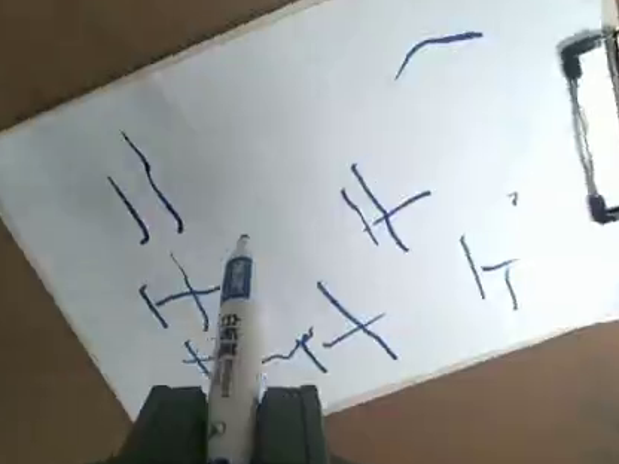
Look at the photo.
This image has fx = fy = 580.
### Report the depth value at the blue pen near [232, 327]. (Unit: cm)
16.9 centimetres.

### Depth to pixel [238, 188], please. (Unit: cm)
28.5 centimetres.

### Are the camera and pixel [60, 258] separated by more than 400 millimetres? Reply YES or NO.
NO.

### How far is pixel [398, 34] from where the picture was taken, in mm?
264 millimetres.

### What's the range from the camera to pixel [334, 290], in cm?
31.2 centimetres.

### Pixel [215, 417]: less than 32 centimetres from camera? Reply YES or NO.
YES.

